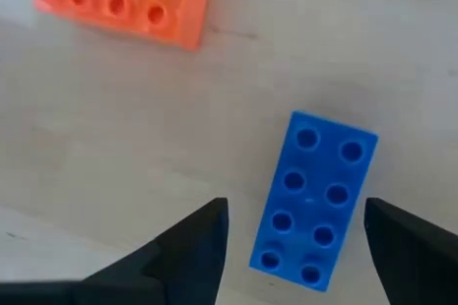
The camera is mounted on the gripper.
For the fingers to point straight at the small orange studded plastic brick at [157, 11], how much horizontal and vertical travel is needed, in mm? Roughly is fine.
56 to the left / 66 up
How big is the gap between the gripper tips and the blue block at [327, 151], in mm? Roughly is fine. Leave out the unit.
23
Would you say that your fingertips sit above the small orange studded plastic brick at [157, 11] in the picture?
no
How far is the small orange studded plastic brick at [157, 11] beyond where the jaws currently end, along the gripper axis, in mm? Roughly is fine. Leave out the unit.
42
